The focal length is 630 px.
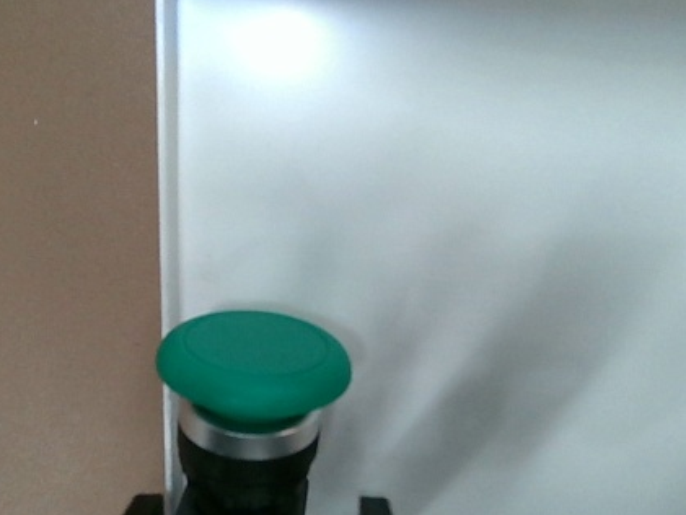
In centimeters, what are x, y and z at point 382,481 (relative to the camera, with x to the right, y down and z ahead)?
(1.4, 8.0, 22.2)

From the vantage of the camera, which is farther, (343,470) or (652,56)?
(343,470)

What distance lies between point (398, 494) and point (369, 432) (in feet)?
0.089

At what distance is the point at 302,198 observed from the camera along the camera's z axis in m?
0.201

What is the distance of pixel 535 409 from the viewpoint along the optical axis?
0.215 metres

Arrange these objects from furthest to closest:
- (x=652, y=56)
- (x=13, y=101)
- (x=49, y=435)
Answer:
(x=49, y=435)
(x=13, y=101)
(x=652, y=56)

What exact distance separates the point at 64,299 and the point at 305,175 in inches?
4.23

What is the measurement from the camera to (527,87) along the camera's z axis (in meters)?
0.193

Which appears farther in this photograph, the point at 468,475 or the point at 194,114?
the point at 468,475

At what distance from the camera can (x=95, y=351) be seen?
0.777 ft

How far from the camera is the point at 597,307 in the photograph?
207 millimetres

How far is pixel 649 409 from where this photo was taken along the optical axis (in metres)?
0.214

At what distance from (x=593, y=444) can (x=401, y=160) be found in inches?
4.64

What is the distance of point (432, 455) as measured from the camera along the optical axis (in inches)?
8.63

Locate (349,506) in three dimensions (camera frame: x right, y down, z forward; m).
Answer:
(0.002, 0.091, 0.224)

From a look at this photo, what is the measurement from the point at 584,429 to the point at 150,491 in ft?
0.552

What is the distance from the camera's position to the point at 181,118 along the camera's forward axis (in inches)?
7.75

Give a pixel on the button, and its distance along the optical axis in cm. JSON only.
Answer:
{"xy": [245, 463], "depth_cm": 14.4}
